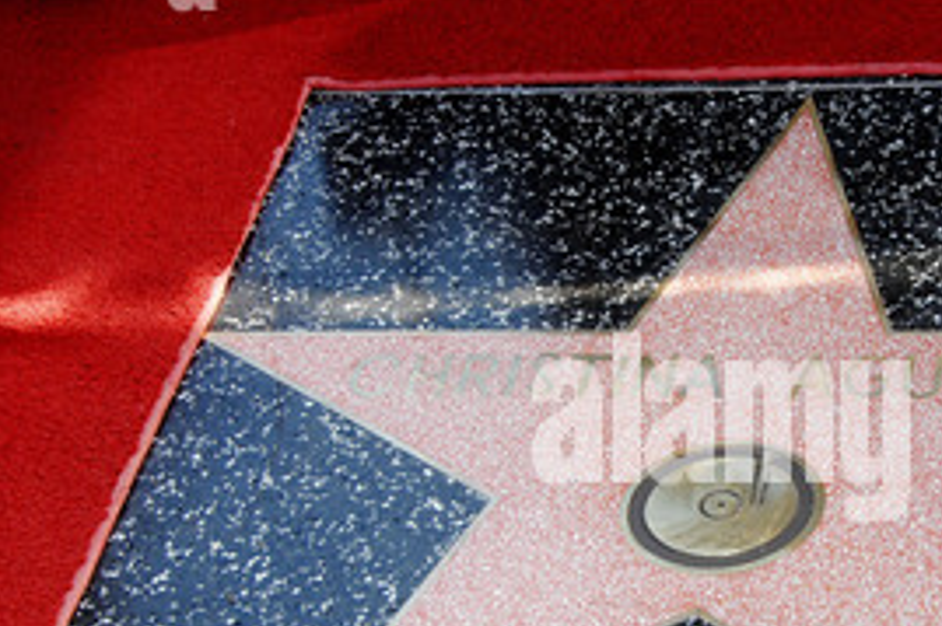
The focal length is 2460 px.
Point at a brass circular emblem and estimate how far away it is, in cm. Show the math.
Location: (723, 508)
Edge pixels: (628, 519), (817, 494)
Apparent size = √((817 - 628)² + (519 - 494)²) = 191 px
Real size ≈ 13.5 cm
Depth = focal length · real size / apparent size = 2460 · 13.5 / 191 = 173.9 cm
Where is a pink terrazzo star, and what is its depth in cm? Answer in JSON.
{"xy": [793, 599], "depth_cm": 168.4}
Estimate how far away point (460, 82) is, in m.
2.151
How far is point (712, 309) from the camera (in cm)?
188.9
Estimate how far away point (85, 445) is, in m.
1.856
